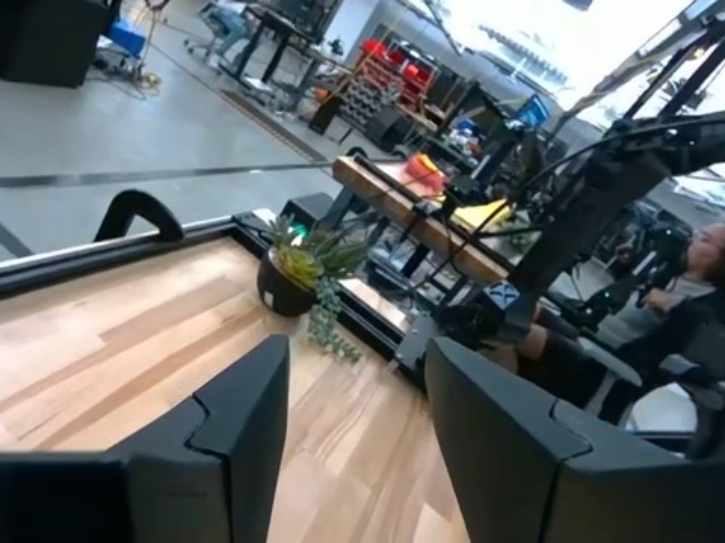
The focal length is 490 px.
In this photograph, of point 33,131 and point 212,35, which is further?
point 212,35

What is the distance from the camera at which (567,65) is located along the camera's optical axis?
454.3 cm

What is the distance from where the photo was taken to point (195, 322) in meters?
0.517

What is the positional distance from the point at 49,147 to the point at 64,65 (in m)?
0.955

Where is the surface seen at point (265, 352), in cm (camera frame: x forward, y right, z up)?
(9.2, -1.9, -1.5)

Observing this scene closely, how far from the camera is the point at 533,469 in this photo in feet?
0.213

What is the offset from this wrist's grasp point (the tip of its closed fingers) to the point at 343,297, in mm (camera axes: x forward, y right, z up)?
(641, -31, -21)

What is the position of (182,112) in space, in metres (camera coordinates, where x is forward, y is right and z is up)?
(3.988, -1.517, 1.336)

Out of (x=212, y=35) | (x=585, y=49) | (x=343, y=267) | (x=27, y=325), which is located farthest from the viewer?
(x=212, y=35)

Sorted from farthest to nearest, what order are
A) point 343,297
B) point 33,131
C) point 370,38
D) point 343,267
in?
point 370,38 > point 33,131 > point 343,297 > point 343,267

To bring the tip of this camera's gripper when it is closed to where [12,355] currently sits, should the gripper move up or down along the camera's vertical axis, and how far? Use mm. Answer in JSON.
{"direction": "down", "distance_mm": 45}

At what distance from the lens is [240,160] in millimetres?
3814

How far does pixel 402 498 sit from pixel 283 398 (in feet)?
1.454

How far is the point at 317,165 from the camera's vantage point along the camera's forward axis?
4928 mm

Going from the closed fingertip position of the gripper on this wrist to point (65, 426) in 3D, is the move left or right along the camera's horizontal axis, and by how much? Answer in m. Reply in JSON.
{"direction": "left", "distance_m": 0.216}

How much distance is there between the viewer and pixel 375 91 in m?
5.118

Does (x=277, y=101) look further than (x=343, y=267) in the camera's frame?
Yes

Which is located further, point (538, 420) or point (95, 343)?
point (95, 343)

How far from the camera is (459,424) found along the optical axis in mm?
87

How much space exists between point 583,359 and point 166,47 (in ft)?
18.719

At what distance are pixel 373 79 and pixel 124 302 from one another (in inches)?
198.77

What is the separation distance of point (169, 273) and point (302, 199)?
5.673 feet

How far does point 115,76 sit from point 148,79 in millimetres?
451

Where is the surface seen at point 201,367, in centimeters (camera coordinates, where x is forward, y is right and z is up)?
(46.6, -15.8, -9.4)

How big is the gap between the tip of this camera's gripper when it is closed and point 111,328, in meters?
0.405

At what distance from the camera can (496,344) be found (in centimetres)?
65.3

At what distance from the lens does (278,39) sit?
5336 millimetres
